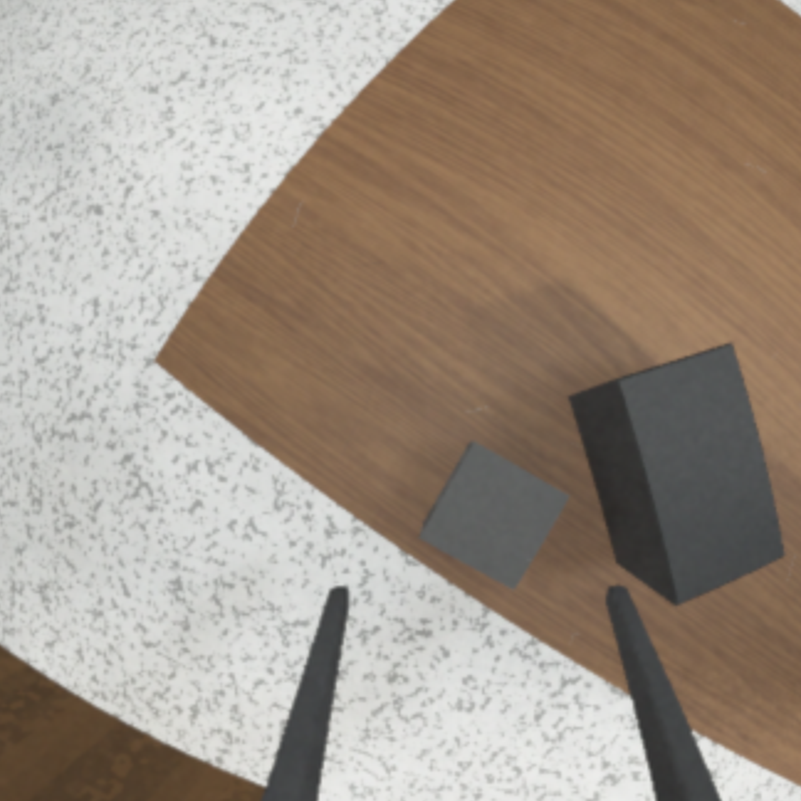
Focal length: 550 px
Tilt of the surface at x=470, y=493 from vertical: 90°
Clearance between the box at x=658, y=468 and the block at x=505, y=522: 0.6 inches
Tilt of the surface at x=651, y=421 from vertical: 90°
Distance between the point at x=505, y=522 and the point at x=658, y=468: 1.9 inches
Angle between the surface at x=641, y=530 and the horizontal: 90°
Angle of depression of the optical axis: 84°
